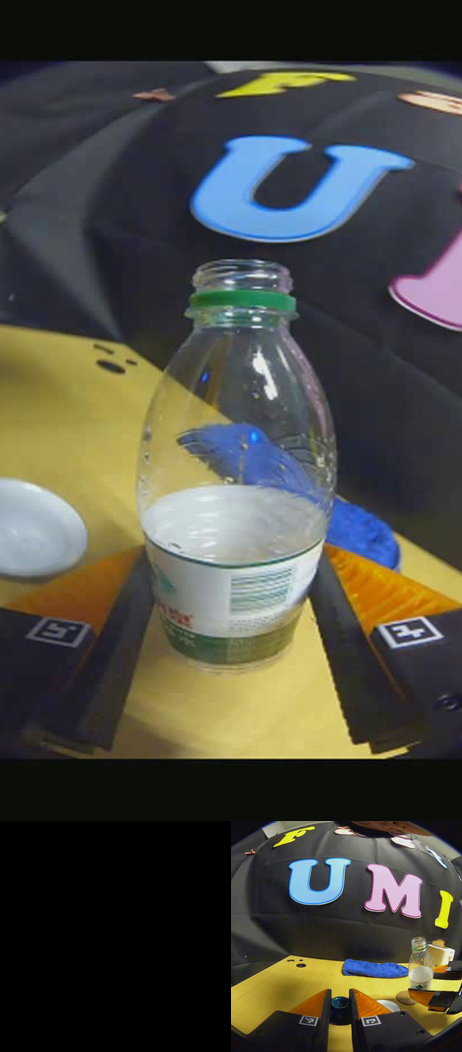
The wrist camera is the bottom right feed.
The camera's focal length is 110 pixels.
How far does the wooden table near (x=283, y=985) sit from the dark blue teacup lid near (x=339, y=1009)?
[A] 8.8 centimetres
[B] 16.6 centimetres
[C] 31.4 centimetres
[C]
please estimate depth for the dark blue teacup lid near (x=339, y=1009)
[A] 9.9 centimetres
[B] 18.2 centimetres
[A]
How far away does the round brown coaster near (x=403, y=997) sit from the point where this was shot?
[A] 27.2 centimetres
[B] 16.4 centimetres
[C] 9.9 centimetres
[A]
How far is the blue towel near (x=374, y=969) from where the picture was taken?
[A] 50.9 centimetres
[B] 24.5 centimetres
[A]
